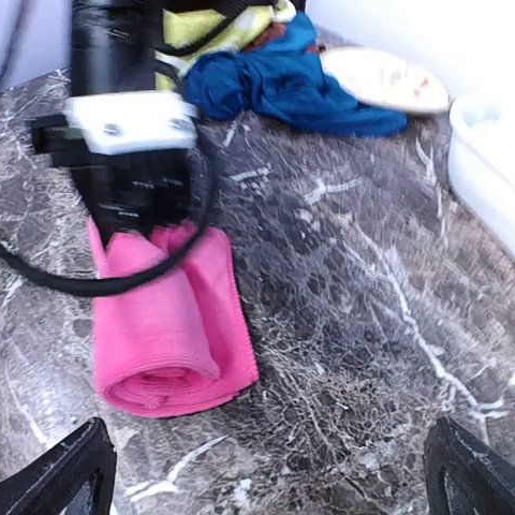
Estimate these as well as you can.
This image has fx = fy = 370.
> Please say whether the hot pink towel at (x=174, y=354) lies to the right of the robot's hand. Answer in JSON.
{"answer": false}
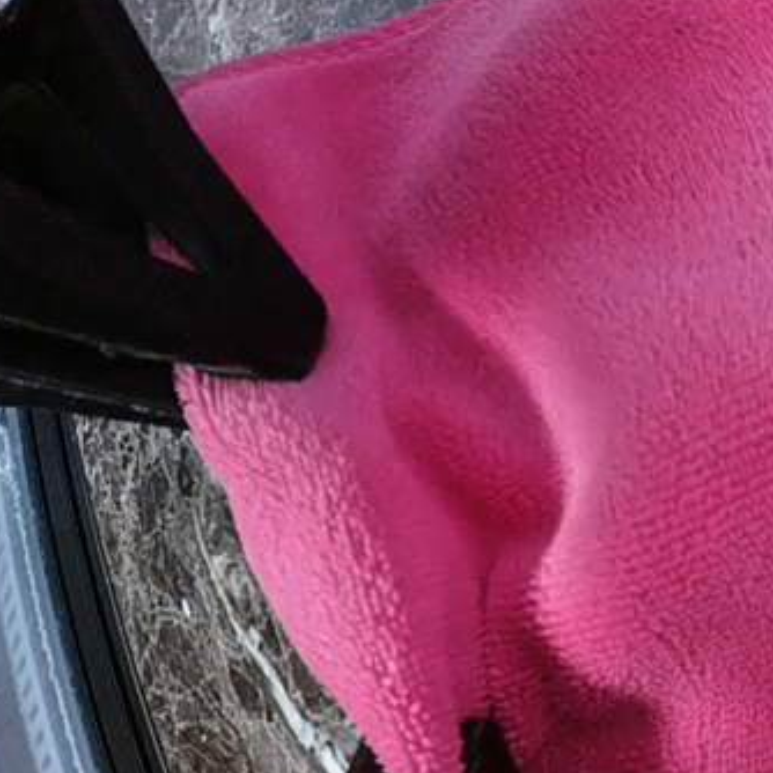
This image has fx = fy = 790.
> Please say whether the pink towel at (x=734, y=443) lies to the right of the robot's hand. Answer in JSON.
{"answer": true}
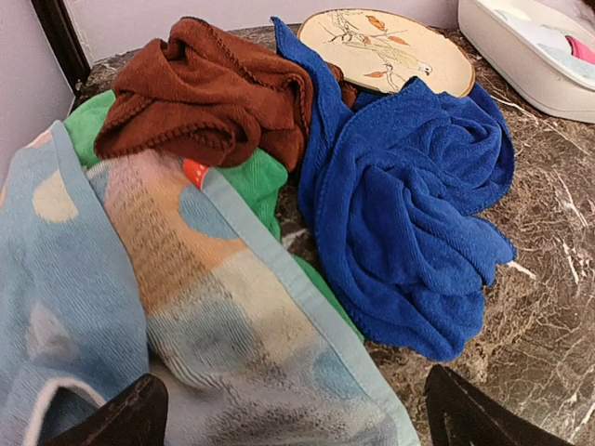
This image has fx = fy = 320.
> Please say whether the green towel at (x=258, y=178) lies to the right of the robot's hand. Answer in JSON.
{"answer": false}
